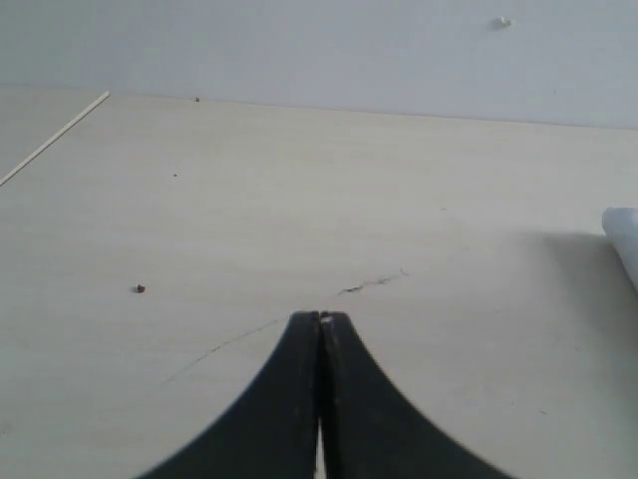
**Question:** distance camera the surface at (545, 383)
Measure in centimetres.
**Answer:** 32.2 centimetres

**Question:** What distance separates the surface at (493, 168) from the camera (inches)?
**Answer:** 22.0 inches

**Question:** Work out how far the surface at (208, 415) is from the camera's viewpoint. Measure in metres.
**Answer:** 0.296 metres

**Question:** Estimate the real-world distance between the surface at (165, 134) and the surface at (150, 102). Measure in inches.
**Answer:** 4.2 inches

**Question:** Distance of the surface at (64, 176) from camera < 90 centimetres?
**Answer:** Yes

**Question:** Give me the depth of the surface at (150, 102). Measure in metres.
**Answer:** 0.679 metres

